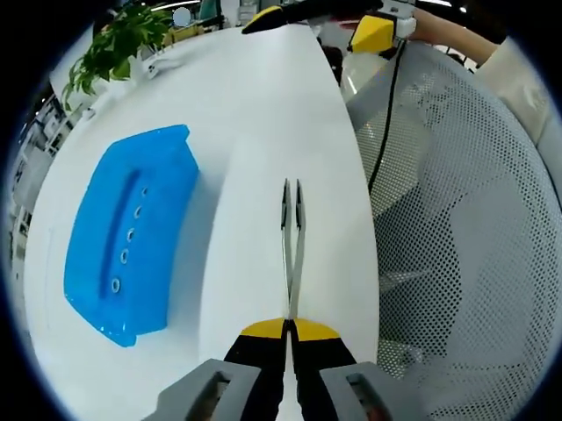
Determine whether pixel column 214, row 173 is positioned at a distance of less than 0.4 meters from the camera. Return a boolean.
True
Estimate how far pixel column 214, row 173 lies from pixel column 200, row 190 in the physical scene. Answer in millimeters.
22 millimeters.
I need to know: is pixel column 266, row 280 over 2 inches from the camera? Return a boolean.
True
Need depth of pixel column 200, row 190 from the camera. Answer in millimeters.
156 millimeters.
